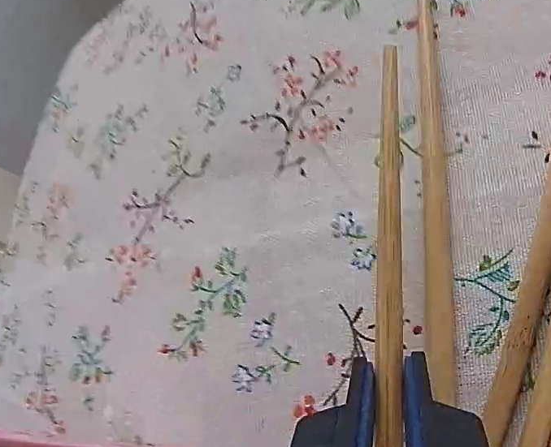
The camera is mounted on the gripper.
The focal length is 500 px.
<question>Taking depth into account, what's the distance between point (536, 247) and point (387, 66), in inches?</question>
<answer>3.6 inches</answer>
<question>Check whether the distance from the camera to point (140, 294) exceeds 3.6 inches. Return a boolean.</question>
<answer>true</answer>
<question>Tell me the distance from the viewpoint to point (536, 247). Use inches.</question>
<answer>4.8 inches</answer>
<question>Point (387, 66) is how far from the camera, in inches?</question>
<answer>7.0 inches</answer>
<question>Less than 40 inches between the lens and point (76, 14)? Return a boolean.</question>
<answer>true</answer>
<question>How far back from the lens is point (75, 277), in inches?</question>
<answer>10.5 inches</answer>
<question>Estimate, in the real 3D scene, the distance from point (75, 277) to point (148, 365). Use inches.</question>
<answer>3.5 inches</answer>
